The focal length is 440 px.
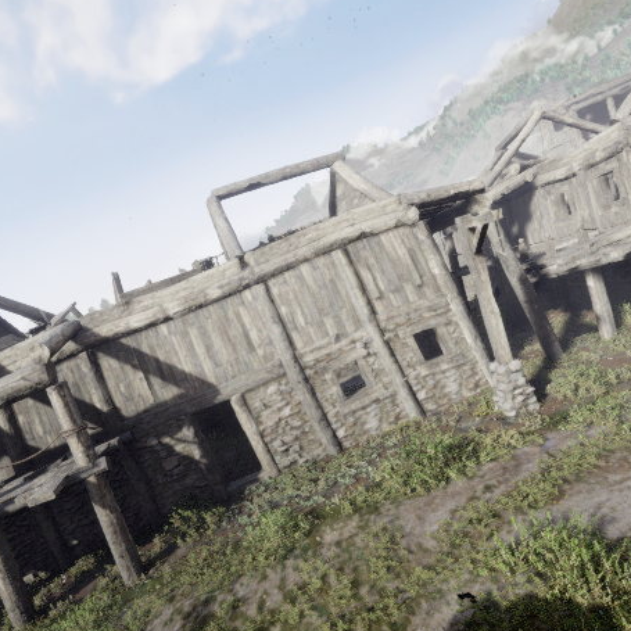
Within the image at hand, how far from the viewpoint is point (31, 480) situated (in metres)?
9.38

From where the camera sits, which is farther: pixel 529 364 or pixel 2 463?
pixel 529 364

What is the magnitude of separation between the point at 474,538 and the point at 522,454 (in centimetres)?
245

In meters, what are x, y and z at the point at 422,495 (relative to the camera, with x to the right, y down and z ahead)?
(2.01, 3.42, 8.20)

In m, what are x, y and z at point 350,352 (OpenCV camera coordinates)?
(0.93, 1.05, 12.02)

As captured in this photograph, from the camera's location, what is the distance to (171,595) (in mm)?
7772

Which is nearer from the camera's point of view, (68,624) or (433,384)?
(68,624)

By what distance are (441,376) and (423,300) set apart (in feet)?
7.18

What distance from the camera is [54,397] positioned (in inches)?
348

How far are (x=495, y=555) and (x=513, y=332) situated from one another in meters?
12.6

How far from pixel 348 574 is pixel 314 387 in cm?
565

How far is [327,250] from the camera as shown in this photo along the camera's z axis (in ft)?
39.7

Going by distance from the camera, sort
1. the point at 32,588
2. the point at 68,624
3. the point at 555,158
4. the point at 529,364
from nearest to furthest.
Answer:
1. the point at 68,624
2. the point at 32,588
3. the point at 529,364
4. the point at 555,158

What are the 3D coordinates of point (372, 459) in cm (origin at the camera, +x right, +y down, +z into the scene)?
(139, 358, 1073)

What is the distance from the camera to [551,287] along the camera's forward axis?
18.9 meters

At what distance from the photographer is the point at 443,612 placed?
548cm

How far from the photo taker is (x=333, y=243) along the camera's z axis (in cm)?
1211

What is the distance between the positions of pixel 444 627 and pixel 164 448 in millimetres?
8174

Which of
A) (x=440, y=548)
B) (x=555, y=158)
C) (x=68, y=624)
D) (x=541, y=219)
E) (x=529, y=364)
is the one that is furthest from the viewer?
(x=541, y=219)

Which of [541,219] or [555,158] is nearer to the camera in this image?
[555,158]

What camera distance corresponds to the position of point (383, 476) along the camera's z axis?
972 centimetres

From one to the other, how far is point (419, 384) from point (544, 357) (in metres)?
4.36

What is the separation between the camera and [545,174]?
17.7 m
